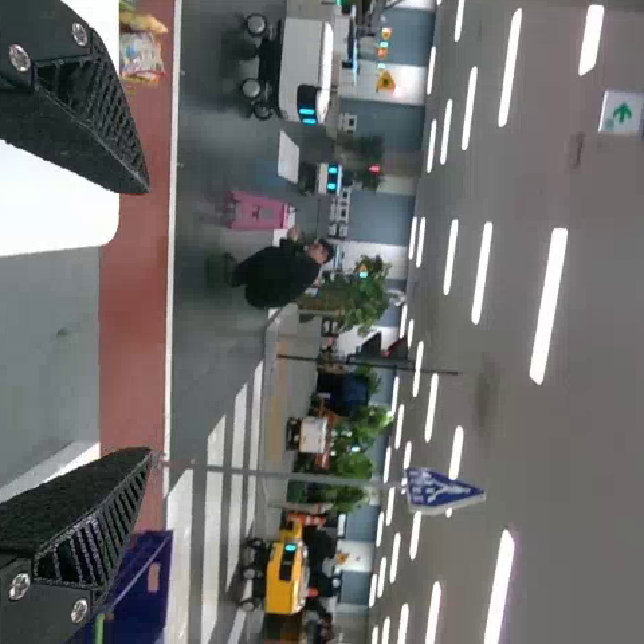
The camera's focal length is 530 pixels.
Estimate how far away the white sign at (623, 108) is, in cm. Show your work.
Actual size ≈ 24.2 cm
Edges: (620, 135), (625, 91)
Size in pixels = sqrt((625 - 620)^2 + (135 - 91)^2) = 44 px
Depth = focal length * actual size / size in pixels = 530 * 24.2 / 44 = 291.5 cm
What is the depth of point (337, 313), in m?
9.26
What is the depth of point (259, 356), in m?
6.53
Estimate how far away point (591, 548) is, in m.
3.32
